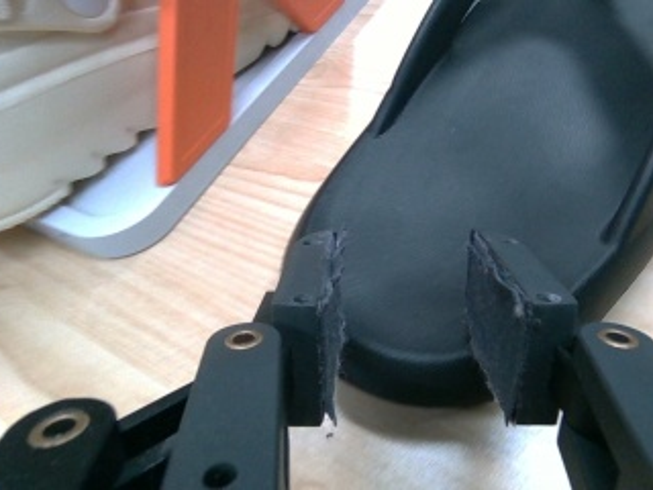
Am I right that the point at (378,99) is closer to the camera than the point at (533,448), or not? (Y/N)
N
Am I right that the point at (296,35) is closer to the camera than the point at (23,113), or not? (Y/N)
N
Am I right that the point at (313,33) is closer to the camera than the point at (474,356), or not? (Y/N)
N
